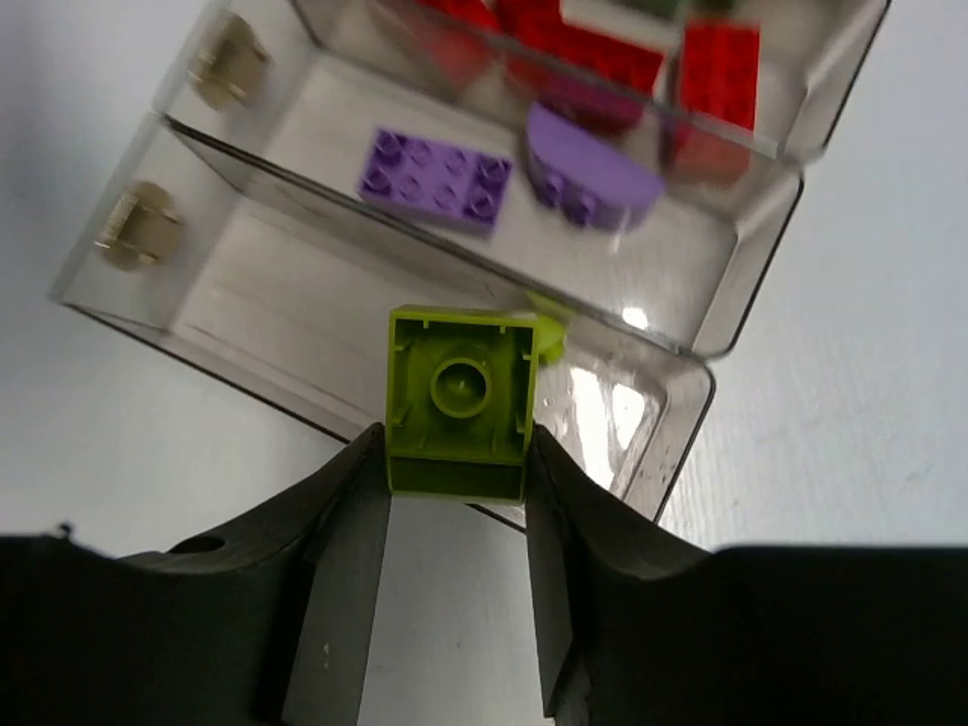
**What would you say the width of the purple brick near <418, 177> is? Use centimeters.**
Looks like 3.3 cm.

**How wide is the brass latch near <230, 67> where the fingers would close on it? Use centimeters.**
3.5 cm, roughly.

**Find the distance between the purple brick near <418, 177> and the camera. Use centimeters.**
Roughly 25.5 cm from the viewpoint.

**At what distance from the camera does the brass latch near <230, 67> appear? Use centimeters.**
Approximately 24.4 cm.

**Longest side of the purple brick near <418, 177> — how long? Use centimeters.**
Probably 6.1 cm.

